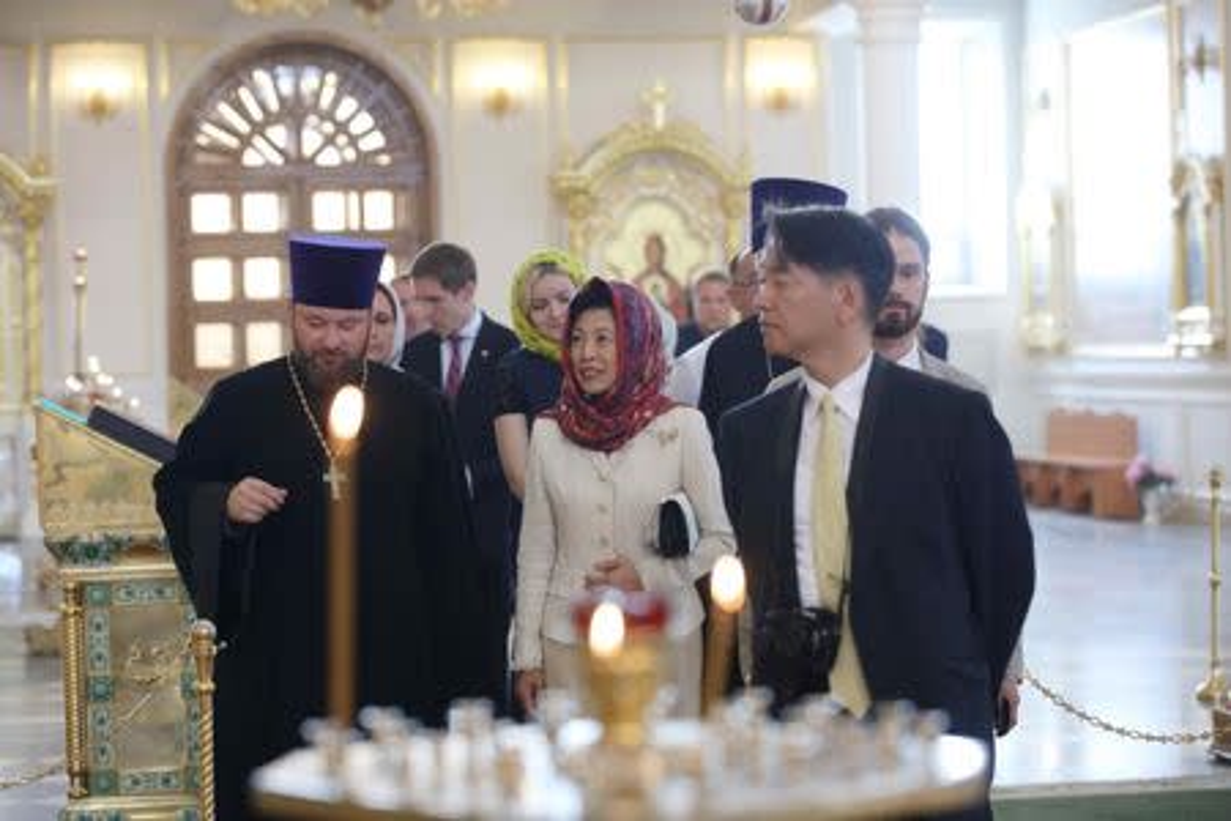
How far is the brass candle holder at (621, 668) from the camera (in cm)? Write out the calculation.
Edges: (626, 591), (606, 744)
Real span ~ 16.9 cm
Apparent span = sqrt((626 - 606)**2 + (744 - 591)**2) = 154 px
Focal length ~ 2630 px
Distance from the camera = focal length * real span / apparent span = 2630 * 16.9 / 154 = 288.6 cm
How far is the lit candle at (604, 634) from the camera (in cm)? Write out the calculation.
Edges: (611, 602), (603, 659)
Real span ~ 6.5 cm
Apparent span = sqrt((611 - 603)**2 + (659 - 602)**2) = 58 px
Distance from the camera = focal length * real span / apparent span = 2630 * 6.5 / 58 = 294.7 cm
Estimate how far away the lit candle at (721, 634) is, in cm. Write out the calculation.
Edges: (723, 555), (715, 708)
Real span ~ 21.4 cm
Apparent span = sqrt((723 - 715)**2 + (708 - 555)**2) = 153 px
Distance from the camera = focal length * real span / apparent span = 2630 * 21.4 / 153 = 367.9 cm
